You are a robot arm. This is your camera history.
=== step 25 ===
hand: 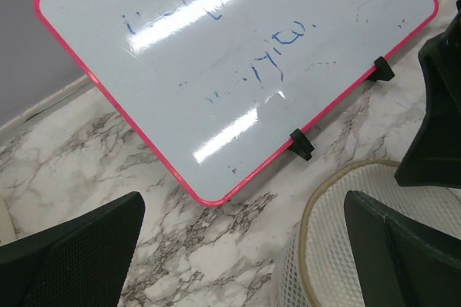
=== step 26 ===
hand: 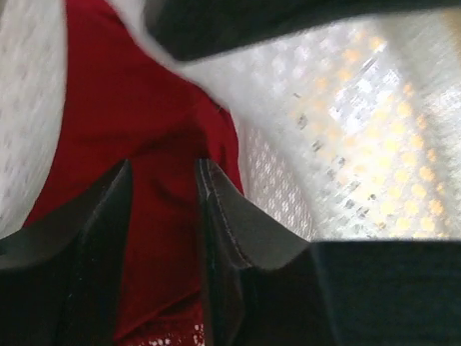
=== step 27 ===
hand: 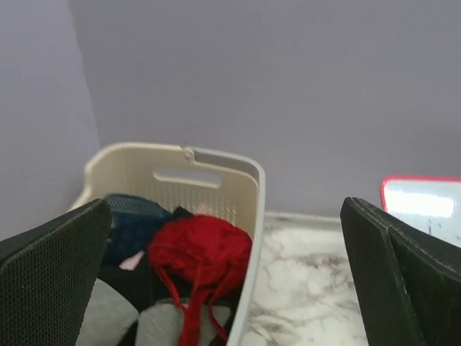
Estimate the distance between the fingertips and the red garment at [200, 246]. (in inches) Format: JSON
{"result_in": 15.5}
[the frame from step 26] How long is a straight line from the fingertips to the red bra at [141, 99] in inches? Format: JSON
{"result_in": 1.6}
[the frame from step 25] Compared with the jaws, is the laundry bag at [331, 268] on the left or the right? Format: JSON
{"result": "right"}
